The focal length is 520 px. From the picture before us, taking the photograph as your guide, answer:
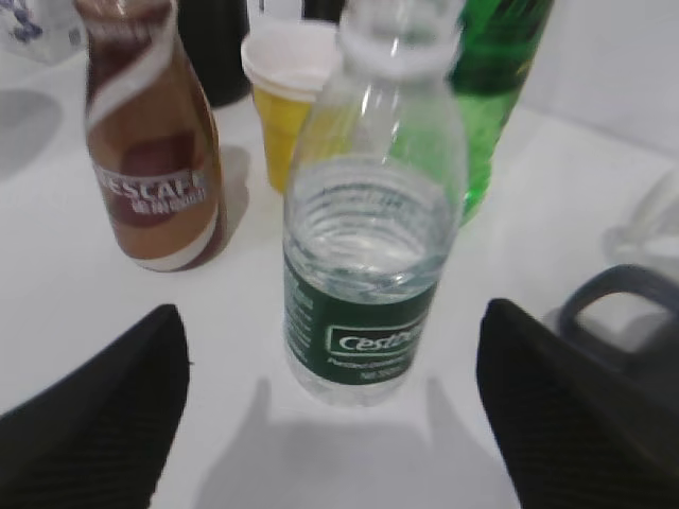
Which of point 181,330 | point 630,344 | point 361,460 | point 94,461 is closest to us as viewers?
point 94,461

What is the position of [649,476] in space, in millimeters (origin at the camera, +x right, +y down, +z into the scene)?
(36, 28, 61)

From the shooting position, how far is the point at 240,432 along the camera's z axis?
19.4 cm

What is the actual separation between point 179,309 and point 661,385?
191 millimetres

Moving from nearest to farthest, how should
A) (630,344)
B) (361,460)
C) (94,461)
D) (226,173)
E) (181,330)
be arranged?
(94,461) < (181,330) < (361,460) < (630,344) < (226,173)

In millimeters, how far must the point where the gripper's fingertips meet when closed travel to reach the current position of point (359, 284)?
25

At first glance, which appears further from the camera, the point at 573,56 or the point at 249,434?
the point at 573,56

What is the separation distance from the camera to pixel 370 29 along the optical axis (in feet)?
0.39

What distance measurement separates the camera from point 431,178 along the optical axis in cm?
13.7

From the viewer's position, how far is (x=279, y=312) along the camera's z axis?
0.768 ft

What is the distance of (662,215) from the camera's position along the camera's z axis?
0.820ft

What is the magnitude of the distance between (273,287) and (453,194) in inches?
4.85

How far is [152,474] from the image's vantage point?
101 millimetres

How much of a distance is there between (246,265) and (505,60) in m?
0.15

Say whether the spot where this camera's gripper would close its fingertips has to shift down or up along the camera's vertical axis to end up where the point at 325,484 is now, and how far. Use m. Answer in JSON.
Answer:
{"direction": "down", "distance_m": 0.062}

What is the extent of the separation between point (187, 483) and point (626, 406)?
153 millimetres

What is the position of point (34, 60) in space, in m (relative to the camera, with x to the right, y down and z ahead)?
(-0.233, -0.132, 0.397)

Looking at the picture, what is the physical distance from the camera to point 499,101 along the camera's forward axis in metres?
0.24

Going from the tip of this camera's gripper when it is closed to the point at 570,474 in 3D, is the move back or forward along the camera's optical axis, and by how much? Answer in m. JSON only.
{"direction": "back", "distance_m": 0.040}

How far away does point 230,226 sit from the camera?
0.896 feet

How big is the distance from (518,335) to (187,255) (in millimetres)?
176

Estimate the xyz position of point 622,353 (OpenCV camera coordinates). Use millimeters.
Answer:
(109, 46, 205)

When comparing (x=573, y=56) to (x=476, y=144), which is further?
(x=573, y=56)

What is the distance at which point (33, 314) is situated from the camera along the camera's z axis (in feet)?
0.75

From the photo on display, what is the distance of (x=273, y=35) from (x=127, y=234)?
144 mm

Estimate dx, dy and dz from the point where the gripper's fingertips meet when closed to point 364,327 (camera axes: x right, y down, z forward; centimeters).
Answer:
(0.8, 0.2, 3.3)

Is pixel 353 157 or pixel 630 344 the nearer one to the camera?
pixel 353 157
